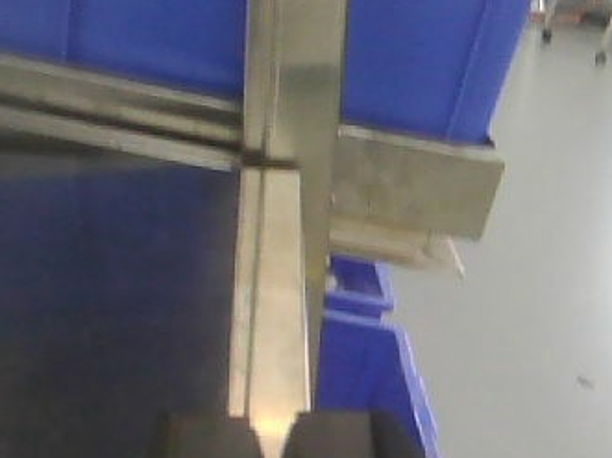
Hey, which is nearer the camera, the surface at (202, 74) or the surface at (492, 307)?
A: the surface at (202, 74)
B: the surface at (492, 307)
A: the surface at (202, 74)
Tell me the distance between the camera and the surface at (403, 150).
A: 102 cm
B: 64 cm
B: 64 cm
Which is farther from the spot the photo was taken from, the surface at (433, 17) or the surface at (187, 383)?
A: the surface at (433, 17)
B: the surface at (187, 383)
A: the surface at (433, 17)
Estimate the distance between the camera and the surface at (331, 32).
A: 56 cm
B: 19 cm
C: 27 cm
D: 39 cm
A: 56 cm
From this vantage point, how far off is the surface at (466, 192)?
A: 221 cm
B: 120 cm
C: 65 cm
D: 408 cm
C: 65 cm
